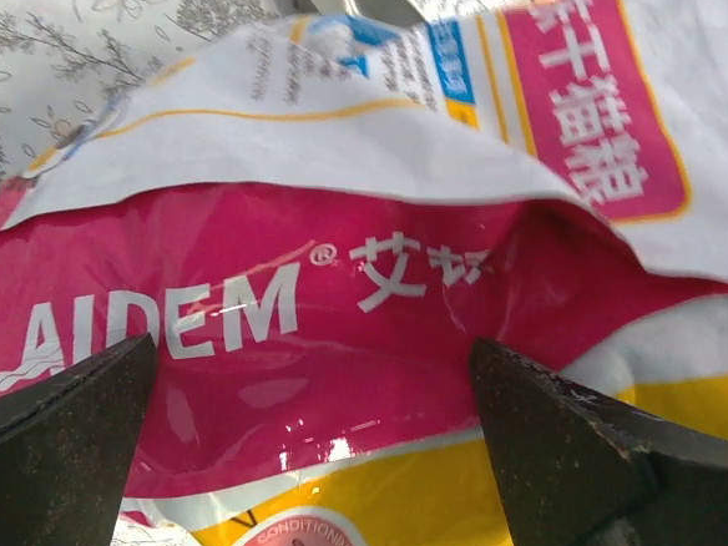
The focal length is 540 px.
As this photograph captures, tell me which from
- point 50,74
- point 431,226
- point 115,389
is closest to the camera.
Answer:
point 115,389

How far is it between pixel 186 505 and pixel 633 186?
0.139m

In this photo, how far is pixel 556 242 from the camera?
0.138 meters

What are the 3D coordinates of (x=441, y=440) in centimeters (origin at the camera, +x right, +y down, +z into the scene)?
(2.0, 4.4, 14.3)

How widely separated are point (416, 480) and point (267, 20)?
0.287 meters

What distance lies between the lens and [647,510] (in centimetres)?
7.2

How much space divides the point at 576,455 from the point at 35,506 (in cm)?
9.0

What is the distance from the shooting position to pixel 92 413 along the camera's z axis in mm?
103

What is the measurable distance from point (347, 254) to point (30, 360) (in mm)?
94

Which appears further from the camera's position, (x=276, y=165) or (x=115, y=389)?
(x=276, y=165)

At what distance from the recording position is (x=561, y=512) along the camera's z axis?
0.096 m

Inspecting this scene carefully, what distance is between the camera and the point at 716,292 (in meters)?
0.125

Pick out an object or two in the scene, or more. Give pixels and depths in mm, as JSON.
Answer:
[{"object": "pink panel", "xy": [286, 312], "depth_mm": 137}]

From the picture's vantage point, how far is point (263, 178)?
138 mm

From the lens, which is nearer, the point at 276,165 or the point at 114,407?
the point at 114,407

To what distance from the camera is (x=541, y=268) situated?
139mm

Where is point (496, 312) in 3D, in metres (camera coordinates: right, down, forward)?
(0.034, 0.010, 0.142)

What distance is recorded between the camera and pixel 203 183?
142mm
